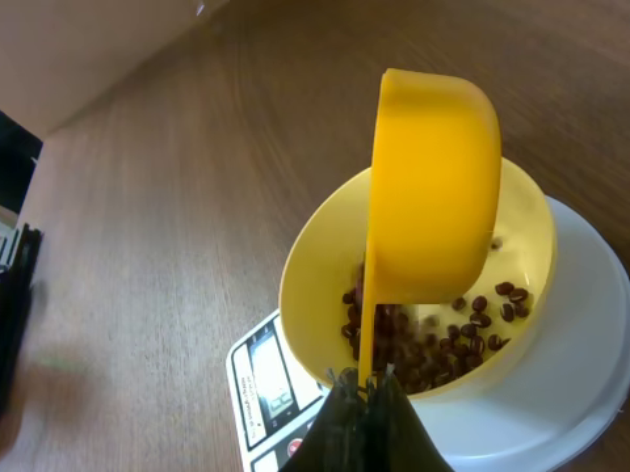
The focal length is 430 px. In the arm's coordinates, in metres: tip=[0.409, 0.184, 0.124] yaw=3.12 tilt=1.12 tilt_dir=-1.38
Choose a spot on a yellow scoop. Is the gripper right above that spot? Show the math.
Yellow scoop: at (436, 164)
Where the gripper would land: (471, 464)
Offset right in the image ≈ 0.023 m (measured in the arm's xy plane; from this camera angle, the point appears left of the landing spot)
Offset up in the image ≈ 0.052 m
Image right, in the arm's axes = (cos(yaw), sin(yaw)) = (cos(3.12), sin(3.12)) = (-1.000, 0.022)
Image up, in the arm's axes = (-sin(yaw), cos(yaw)) = (-0.022, -1.000)
Move = offset right × image right + offset up × image up = 0.023 × (-1.000, 0.022) + 0.052 × (-0.022, -1.000) = (-0.024, -0.051) m
Target = tip + move = (0.409, 0.184) + (-0.024, -0.051) = (0.385, 0.133) m
Distance to move = √((-0.024)² + (-0.051)²) = 0.056 m
Lined up (within 0.02 m)? 0.056 ≥ 0.02, so no
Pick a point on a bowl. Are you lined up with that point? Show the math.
Bowl: at (328, 248)
Where the gripper would land: (471, 464)
Offset right in the image ≈ -0.053 m
Offset up in the image ≈ 0.097 m
Image right, in the arm's axes = (cos(yaw), sin(yaw)) = (cos(3.12), sin(3.12)) = (-1.000, 0.022)
Image up, in the arm's axes = (-sin(yaw), cos(yaw)) = (-0.022, -1.000)
Move = offset right × image right + offset up × image up = -0.053 × (-1.000, 0.022) + 0.097 × (-0.022, -1.000) = (0.051, -0.098) m
Target = tip + move = (0.409, 0.184) + (0.051, -0.098) = (0.460, 0.086) m
Distance to move = √(0.051² + (-0.098)²) = 0.110 m
Lined up (within 0.02 m)? 0.110 ≥ 0.02, so no
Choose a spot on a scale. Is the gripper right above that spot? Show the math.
Scale: at (521, 428)
Where the gripper would land: (471, 464)
Offset right in the image ≈ 0.022 m
Offset up in the image ≈ 0.011 m
Image right, in the arm's axes = (cos(yaw), sin(yaw)) = (cos(3.12), sin(3.12)) = (-1.000, 0.022)
Image up, in the arm's axes = (-sin(yaw), cos(yaw)) = (-0.022, -1.000)
Move = offset right × image right + offset up × image up = 0.022 × (-1.000, 0.022) + 0.011 × (-0.022, -1.000) = (-0.022, -0.011) m
Target = tip + move = (0.409, 0.184) + (-0.022, -0.011) = (0.387, 0.173) m
Distance to move = √((-0.022)² + (-0.011)²) = 0.025 m
Lined up (within 0.02 m)? 0.025 ≥ 0.02, so no
